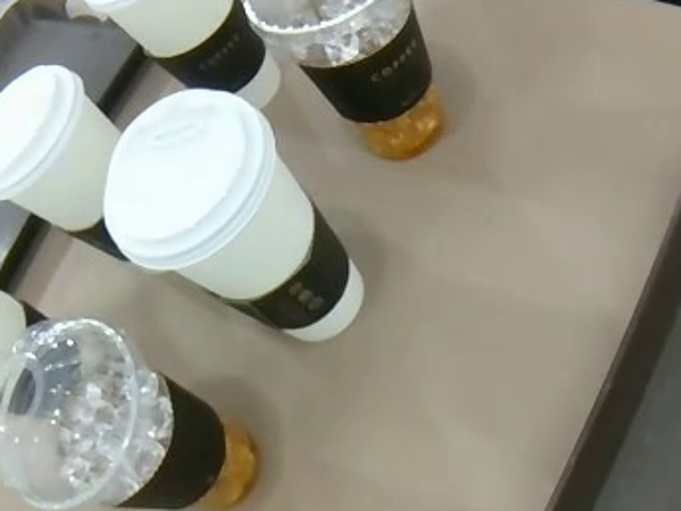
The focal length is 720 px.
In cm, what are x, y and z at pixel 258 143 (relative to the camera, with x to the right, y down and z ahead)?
(-3.6, -4.9, 31.2)

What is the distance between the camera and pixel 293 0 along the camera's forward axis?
34.7 centimetres

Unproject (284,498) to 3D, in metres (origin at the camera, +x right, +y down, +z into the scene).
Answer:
(-0.035, 0.142, 0.407)

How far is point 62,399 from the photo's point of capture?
0.28 m

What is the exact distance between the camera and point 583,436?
1.076 feet

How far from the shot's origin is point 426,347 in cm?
41.3

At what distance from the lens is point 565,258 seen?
403mm

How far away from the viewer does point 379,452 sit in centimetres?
39.8

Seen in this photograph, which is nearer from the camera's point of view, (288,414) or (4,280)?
(288,414)

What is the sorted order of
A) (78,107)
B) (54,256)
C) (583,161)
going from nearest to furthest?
(78,107), (583,161), (54,256)

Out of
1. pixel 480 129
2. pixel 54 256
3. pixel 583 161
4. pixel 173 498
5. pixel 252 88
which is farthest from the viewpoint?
pixel 54 256

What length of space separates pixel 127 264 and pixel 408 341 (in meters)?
0.24

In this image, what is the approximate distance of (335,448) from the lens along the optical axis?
408 millimetres

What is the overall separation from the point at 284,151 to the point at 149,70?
19.4cm

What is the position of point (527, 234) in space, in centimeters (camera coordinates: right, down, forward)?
(11.1, -1.4, 41.9)

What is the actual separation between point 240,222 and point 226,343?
0.598ft

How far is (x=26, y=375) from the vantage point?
0.957 ft

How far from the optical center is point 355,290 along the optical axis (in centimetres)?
43.4

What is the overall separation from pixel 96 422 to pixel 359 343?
0.604 ft

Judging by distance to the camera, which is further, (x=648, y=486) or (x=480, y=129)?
(x=480, y=129)

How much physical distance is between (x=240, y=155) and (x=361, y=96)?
12.6cm

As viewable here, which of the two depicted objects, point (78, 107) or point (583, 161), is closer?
point (78, 107)

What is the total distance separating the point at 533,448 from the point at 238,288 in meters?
0.18
